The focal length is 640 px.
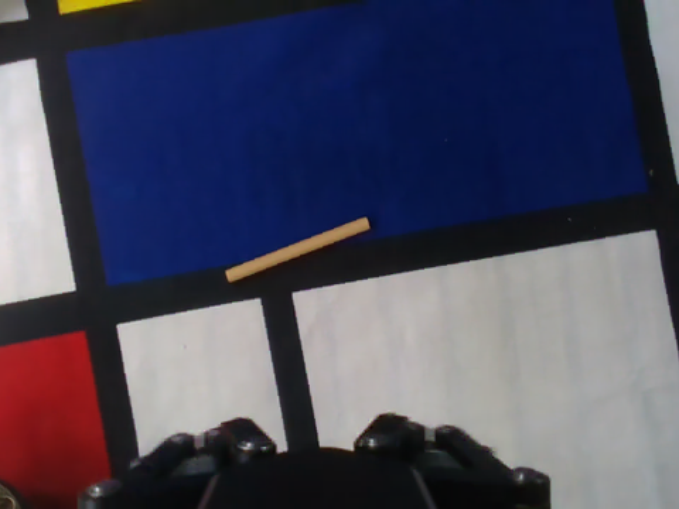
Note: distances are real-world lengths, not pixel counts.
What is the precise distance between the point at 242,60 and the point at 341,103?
73 millimetres

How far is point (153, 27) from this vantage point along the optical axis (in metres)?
0.426

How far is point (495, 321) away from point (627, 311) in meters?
0.087

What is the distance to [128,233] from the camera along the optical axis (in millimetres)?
424

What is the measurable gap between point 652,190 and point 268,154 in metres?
0.257

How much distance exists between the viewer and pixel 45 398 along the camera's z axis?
1.378 ft

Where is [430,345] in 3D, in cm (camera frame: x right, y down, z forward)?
(6.1, 6.1, 42.6)

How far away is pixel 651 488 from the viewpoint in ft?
1.401

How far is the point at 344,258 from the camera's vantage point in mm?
426

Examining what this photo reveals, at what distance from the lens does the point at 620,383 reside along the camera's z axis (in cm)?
42.8

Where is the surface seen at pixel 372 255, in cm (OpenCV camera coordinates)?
(2.2, 0.0, 42.6)

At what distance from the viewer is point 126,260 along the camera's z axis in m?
0.423

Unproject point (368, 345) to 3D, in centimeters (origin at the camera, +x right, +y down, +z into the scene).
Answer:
(1.9, 6.1, 42.5)

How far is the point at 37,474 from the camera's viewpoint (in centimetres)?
41.9

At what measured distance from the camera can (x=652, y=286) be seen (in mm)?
430

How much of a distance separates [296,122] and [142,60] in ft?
0.365

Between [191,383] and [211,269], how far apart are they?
77 mm

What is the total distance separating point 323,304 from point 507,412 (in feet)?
0.461
